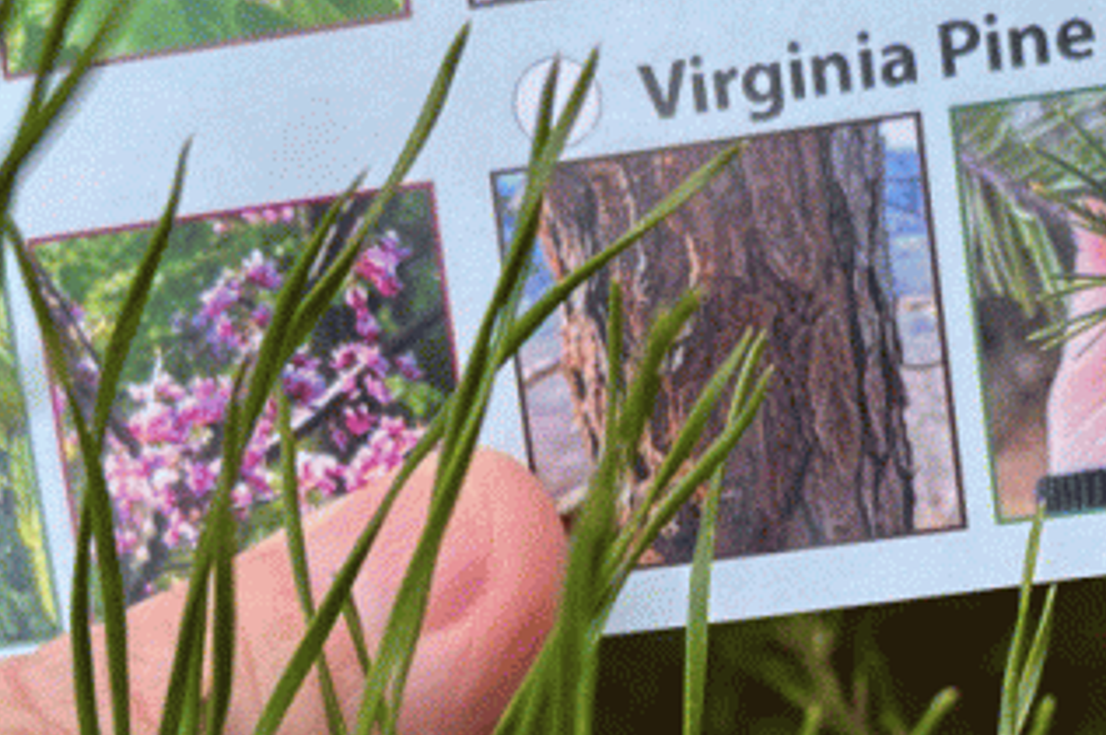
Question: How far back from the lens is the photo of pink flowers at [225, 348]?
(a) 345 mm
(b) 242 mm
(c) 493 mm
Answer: (b) 242 mm

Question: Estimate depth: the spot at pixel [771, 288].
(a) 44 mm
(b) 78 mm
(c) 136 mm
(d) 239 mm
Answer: (d) 239 mm

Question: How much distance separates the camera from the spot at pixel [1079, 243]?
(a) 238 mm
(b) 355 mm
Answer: (a) 238 mm

